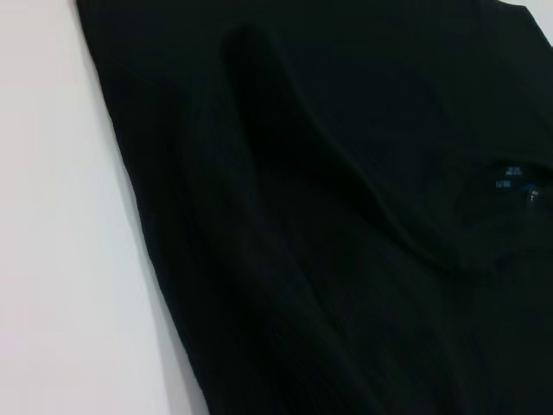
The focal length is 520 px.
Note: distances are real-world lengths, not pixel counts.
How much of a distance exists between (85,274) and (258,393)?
0.080m

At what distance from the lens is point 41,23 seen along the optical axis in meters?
0.248

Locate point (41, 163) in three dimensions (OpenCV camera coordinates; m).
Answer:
(-0.091, -0.019, 0.211)

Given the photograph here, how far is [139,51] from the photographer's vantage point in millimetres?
260

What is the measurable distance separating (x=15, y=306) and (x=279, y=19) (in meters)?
0.244

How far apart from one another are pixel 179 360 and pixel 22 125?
0.114 meters

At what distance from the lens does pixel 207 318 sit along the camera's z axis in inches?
8.28

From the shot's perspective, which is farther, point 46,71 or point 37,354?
point 46,71

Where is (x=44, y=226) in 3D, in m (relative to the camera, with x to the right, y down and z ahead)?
(-0.084, 0.006, 0.198)

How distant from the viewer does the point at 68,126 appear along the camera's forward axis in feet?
0.742

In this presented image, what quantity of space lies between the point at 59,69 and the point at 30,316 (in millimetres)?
117

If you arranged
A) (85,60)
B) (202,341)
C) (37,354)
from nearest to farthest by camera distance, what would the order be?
(37,354), (202,341), (85,60)

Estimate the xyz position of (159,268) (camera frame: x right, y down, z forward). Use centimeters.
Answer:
(-4.5, 2.3, 21.2)

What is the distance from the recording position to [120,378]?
0.184 metres

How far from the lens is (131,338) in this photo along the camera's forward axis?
19.3cm

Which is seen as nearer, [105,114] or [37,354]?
[37,354]

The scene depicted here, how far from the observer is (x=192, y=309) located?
0.210 metres

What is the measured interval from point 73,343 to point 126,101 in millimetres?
116

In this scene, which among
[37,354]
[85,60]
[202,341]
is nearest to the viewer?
[37,354]

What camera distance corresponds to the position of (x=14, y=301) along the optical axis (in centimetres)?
18.0

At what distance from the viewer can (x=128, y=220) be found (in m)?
0.217

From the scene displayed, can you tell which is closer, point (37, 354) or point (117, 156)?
point (37, 354)
